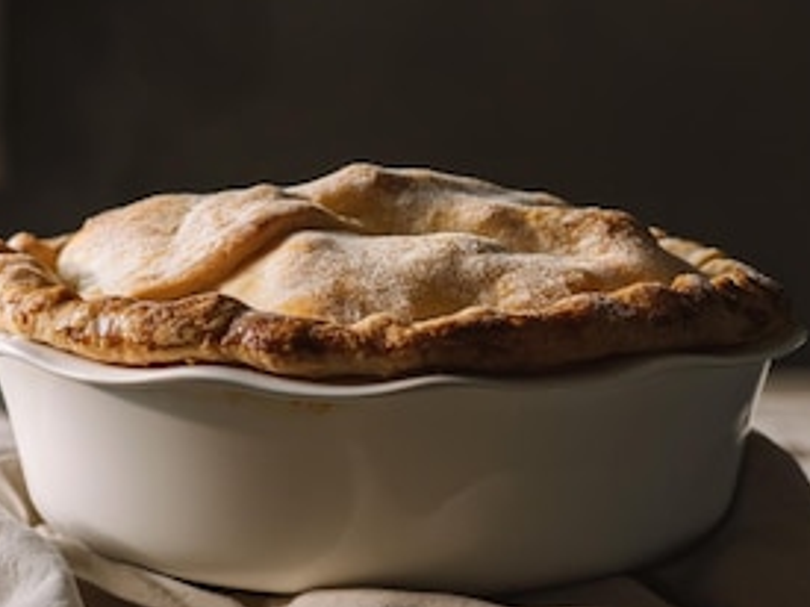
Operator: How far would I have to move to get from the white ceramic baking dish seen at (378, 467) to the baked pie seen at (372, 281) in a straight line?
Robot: 61 millimetres.
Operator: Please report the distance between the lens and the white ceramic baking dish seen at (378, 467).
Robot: 952 millimetres.
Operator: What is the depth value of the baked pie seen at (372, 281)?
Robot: 977 millimetres.
